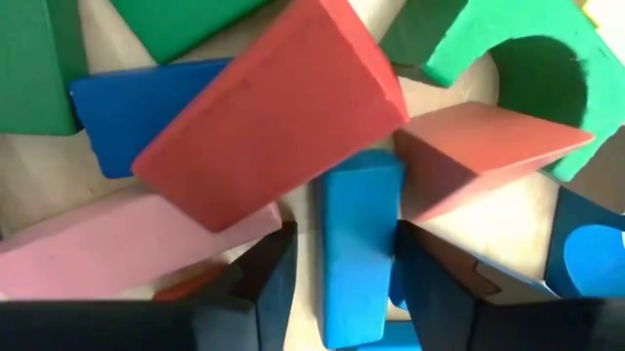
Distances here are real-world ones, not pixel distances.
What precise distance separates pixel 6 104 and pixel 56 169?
2.5 centimetres

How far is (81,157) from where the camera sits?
0.287 ft

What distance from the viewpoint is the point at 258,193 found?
7.5 cm

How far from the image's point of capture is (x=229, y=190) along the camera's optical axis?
0.076 m

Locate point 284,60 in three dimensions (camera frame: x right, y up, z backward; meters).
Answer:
(-0.005, 0.021, -0.057)

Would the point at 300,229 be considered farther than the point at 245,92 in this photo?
Yes

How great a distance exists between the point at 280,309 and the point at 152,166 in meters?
0.047

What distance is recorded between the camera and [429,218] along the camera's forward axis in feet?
0.371

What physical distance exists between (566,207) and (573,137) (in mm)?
79

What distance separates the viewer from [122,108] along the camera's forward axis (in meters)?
0.073

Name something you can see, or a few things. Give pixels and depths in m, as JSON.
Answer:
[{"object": "red block", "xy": [273, 127], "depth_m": 0.065}, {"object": "blue bar", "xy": [355, 250], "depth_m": 0.102}]

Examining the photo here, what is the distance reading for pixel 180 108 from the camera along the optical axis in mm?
75

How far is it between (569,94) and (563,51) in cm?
1.4

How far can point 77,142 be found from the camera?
0.086 metres

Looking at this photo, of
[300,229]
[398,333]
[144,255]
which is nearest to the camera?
[144,255]

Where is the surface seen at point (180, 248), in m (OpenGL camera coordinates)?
(-0.038, -0.020, -0.090)

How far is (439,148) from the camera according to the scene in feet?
0.262

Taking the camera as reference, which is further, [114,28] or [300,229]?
[300,229]
